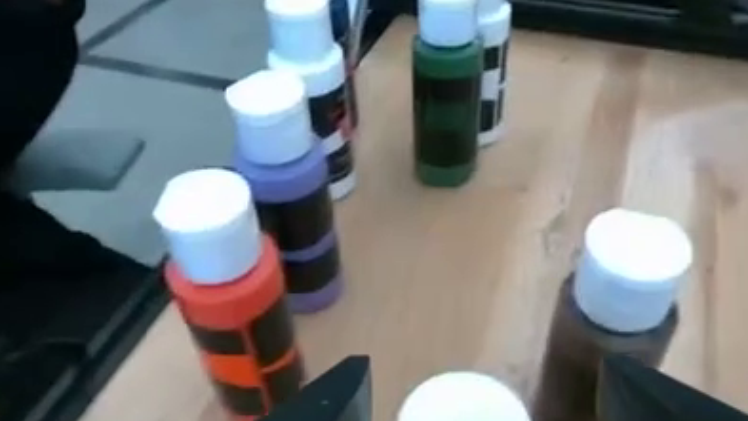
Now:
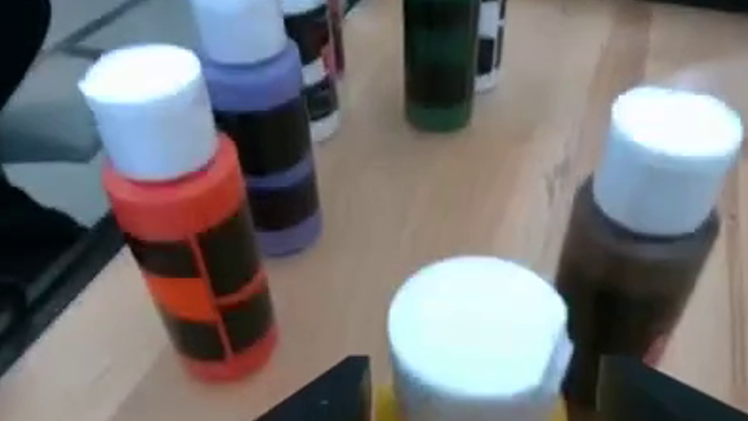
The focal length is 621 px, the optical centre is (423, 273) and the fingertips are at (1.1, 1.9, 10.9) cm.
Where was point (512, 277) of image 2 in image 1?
[496, 399]
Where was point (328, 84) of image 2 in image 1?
[345, 150]
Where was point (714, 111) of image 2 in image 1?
[667, 234]
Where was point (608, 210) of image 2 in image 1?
[584, 310]
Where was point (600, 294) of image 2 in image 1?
[580, 372]
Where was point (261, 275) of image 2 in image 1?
[296, 344]
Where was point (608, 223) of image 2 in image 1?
[585, 319]
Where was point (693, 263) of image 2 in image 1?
[656, 350]
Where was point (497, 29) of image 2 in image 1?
[498, 92]
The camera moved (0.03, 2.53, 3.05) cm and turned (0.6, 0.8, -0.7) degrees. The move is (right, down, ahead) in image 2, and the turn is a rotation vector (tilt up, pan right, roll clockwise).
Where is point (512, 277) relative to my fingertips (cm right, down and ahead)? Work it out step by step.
In image 1: (496, 399)
Lens distortion: small
Without the rotation = (496, 399) rotated by (-0.6, -0.8, 0.7) degrees = (486, 406)
Disparity in y = 406 - 277 = 129 px
Pixels from centre = 406 - 273 = 133 px
Depth = (focal length * move down - pixels from centre * move ahead) / disparity = (621 * 2.53 - 133 * 3.05) / 129 = (1571.13 - 405.65) / 129 = 1165.48 / 129 = 9.0 cm
Right of the camera = (x - centre x) * depth / focal length = (512 - 423) * 9.0 / 621 = 1.3 cm
Down from the camera = (y - centre y) * depth / focal length = (277 - 273) * 9.0 / 621 = 0.1 cm
Offset = (right, down, depth) - fingertips = (1.3, 0.1, 9.0) - (1.1, 1.9, 10.9) = (0.2, -1.8, -1.9) cm
Is that point where the fingertips would close? no
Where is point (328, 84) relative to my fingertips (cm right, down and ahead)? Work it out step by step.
In image 1: (345, 150)
Lens distortion: small
Without the rotation = (345, 150) rotated by (-0.6, -0.8, 0.7) degrees = (338, 156)
Disparity in y = 156 - 84 = 72 px
Pixels from centre = 156 - 273 = -117 px
Depth = (focal length * move down - pixels from centre * move ahead) / disparity = (621 * 2.53 - (-117) * 3.05) / 72 = (1571.13 - (-356.85)) / 72 = 1927.98 / 72 = 26.8 cm
Right of the camera = (x - centre x) * depth / focal length = (328 - 423) * 26.8 / 621 = -4.1 cm
Down from the camera = (y - centre y) * depth / focal length = (84 - 273) * 26.8 / 621 = -8.2 cm
Offset = (right, down, depth) - fingertips = (-4.1, -8.2, 26.8) - (1.1, 1.9, 10.9) = (-5.2, -10.1, 15.9) cm
Is that point where the fingertips would close? no
